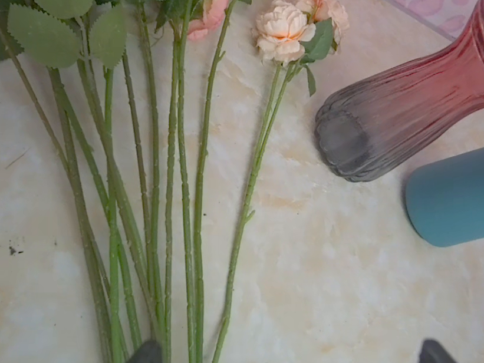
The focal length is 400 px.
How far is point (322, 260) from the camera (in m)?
0.405
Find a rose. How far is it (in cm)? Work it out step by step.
Pixel: (285, 27)
Opposite edges: (261, 57), (302, 12)
Size in pixels = sqrt((302 - 261)^2 + (57 - 12)^2) = 61 px
True size ≈ 6.2 cm
Depth = focal length * true size / size in pixels = 400 * 6.2 / 61 = 40.7 cm
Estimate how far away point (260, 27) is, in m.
0.432
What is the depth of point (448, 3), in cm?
69.4
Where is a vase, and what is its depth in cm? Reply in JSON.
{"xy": [387, 115], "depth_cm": 37.6}
